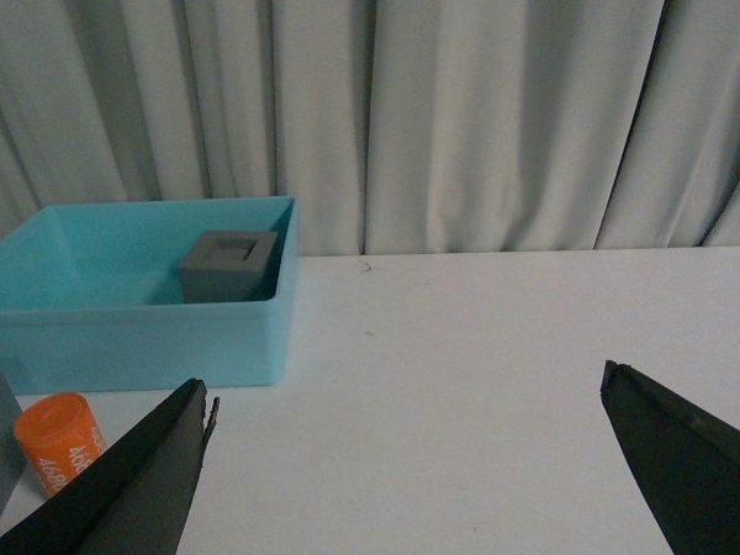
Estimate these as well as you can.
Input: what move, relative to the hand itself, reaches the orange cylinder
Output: left by 200 mm, down by 197 mm, forward by 151 mm
